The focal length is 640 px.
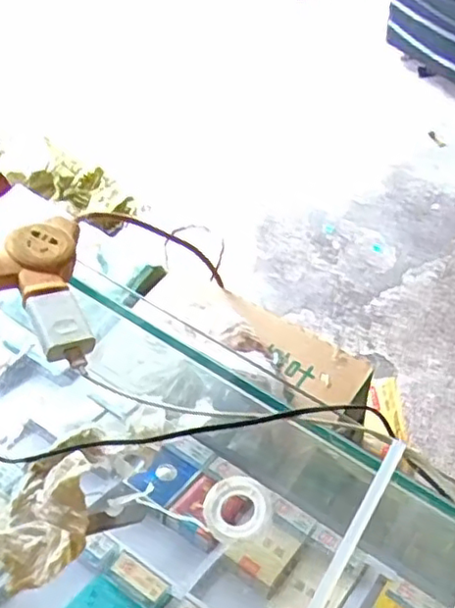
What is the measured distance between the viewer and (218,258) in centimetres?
166.7

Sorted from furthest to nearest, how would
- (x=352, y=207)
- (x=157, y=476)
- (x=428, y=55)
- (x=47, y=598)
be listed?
(x=428, y=55), (x=352, y=207), (x=157, y=476), (x=47, y=598)

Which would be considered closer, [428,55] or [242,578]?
[242,578]

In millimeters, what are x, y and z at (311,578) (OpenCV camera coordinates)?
(80, 264, 596)

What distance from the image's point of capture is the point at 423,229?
162.5 cm

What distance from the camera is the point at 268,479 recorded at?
0.664 metres

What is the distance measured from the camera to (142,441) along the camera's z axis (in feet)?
1.570

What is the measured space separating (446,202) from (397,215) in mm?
140

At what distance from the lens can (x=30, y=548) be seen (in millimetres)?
444

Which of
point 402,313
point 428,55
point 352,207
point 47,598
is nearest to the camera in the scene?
point 47,598

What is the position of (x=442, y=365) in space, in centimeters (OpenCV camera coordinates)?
(48.7, 13.8, 141.6)

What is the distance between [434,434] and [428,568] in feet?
2.524

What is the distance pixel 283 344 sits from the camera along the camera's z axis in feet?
2.633

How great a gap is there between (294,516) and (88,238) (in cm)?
47.9

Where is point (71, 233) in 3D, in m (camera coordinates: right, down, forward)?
(-0.140, -0.062, 0.592)

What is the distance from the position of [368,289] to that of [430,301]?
0.495 feet

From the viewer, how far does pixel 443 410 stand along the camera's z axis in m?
1.353

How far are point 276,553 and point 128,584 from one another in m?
0.142

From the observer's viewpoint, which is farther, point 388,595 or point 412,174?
point 412,174

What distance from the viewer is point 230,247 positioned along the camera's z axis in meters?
1.664

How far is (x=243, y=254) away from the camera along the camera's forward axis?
1644mm

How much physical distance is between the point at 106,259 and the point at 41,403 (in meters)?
0.243

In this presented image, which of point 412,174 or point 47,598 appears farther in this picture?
point 412,174
